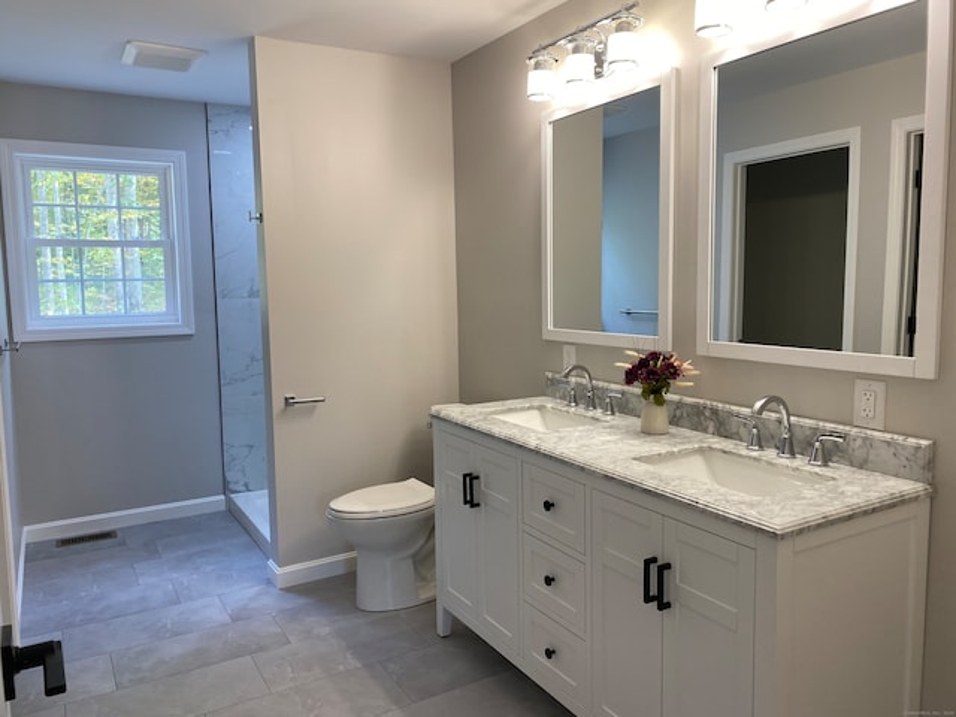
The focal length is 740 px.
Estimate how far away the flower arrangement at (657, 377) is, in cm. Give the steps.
Opposite edges: (623, 373), (699, 373)
Actual size ≈ 23.9 cm
Size in pixels = 699 - 623 = 76 px
Depth = focal length × actual size / size in pixels = 740 × 23.9 / 76 = 232.7 cm
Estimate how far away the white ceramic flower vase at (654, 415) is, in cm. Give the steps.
Opposite edges: (652, 401), (652, 435)
Actual size ≈ 10.8 cm
Size in pixels = 435 - 401 = 34 px
Depth = focal length × actual size / size in pixels = 740 × 10.8 / 34 = 235.1 cm
